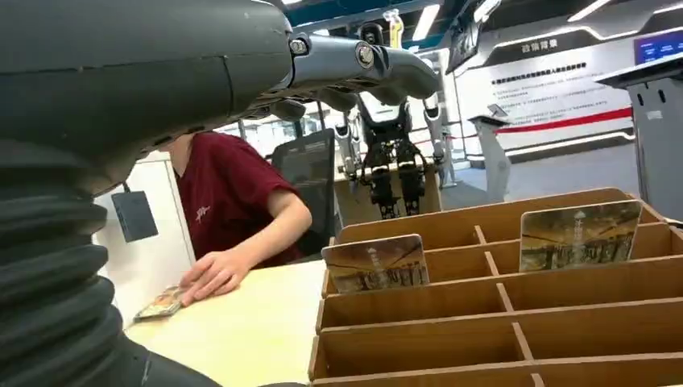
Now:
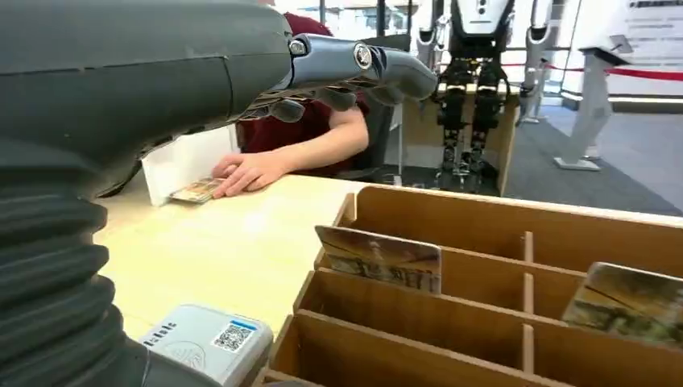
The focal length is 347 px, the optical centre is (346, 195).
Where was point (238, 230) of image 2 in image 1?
[216, 330]
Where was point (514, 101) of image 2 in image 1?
[431, 169]
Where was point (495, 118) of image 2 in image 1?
[421, 187]
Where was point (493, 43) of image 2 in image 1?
[399, 126]
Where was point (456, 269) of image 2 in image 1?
[436, 265]
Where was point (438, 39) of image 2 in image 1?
[353, 133]
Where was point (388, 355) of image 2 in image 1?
[406, 340]
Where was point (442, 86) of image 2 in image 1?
[367, 170]
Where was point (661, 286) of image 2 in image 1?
[563, 216]
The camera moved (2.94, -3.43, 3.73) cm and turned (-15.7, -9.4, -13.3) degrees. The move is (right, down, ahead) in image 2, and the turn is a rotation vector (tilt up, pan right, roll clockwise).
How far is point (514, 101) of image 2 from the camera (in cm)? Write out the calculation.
In image 1: (431, 169)
Lens distortion: small
Without the rotation = (431, 169) rotated by (15.7, 9.4, 13.3) degrees = (517, 95)
Disparity in y = 95 - 101 = -6 px, too small to triangulate
Depth ≈ 181.1 cm
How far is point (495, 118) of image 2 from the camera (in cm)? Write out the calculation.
In image 1: (421, 187)
Lens distortion: small
Without the rotation = (421, 187) rotated by (15.7, 9.4, 13.3) degrees = (499, 113)
Disparity in y = 113 - 118 = -5 px, too small to triangulate
Depth ≈ 181.6 cm
